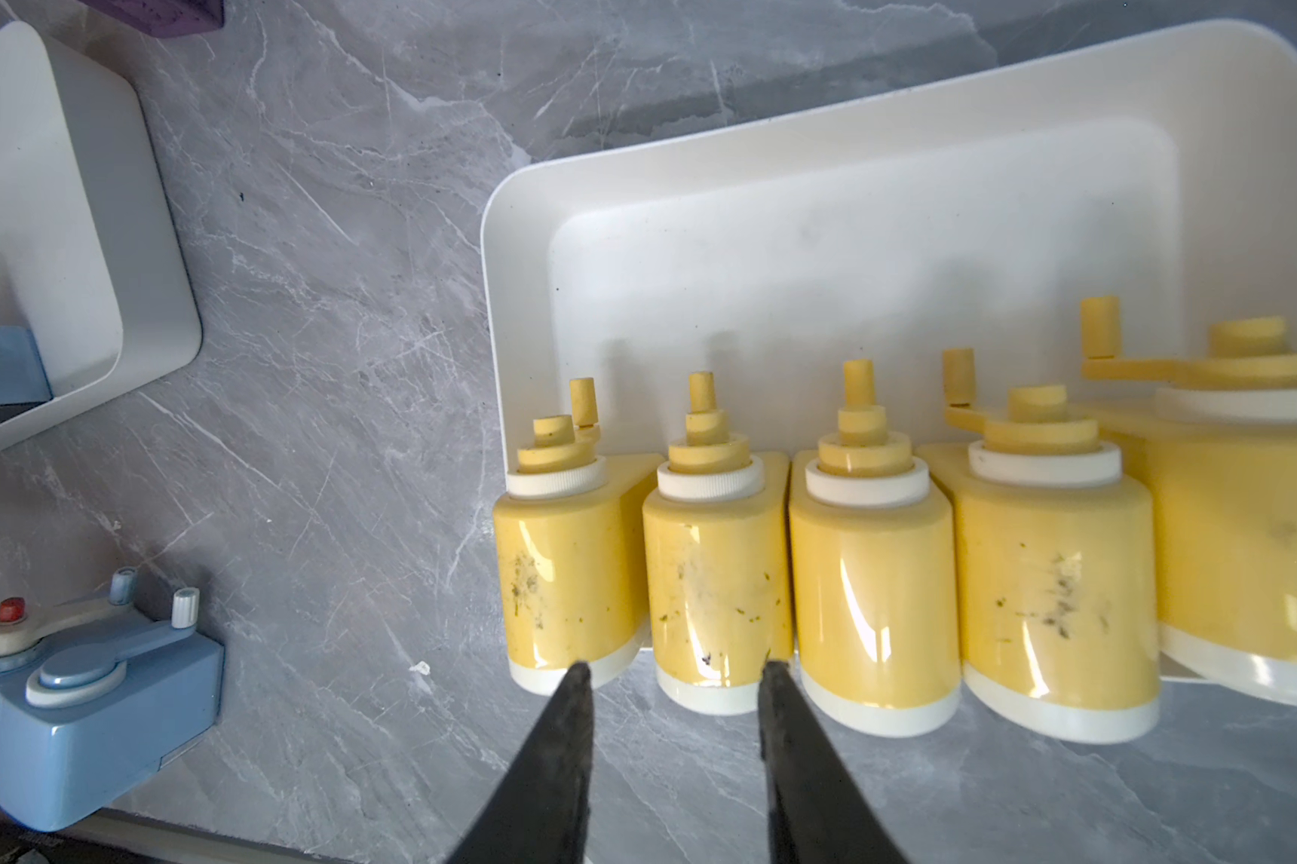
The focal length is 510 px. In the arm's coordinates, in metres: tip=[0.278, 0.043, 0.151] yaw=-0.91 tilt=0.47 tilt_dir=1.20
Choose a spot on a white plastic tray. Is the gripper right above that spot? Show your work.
White plastic tray: at (82, 124)
Going straight down, the gripper lands at: (728, 574)
Error right in the picture ≈ -0.378 m
Error up in the picture ≈ 0.180 m
Picture right, in the arm's axes = (cos(yaw), sin(yaw)) = (cos(-0.91), sin(-0.91)) = (0.614, -0.790)
Picture up, in the arm's axes = (-sin(yaw), cos(yaw)) = (0.790, 0.614)
Move = error right × picture right + error up × picture up = -0.378 × (0.614, -0.790) + 0.180 × (0.790, 0.614) = (-0.090, 0.409) m
Goal = tip + move = (0.278, 0.043) + (-0.090, 0.409) = (0.188, 0.452) m
Length of the move = √((-0.090)² + 0.409²) = 0.419 m
Lined up (within 0.02 m)? 0.419 ≥ 0.02, so no
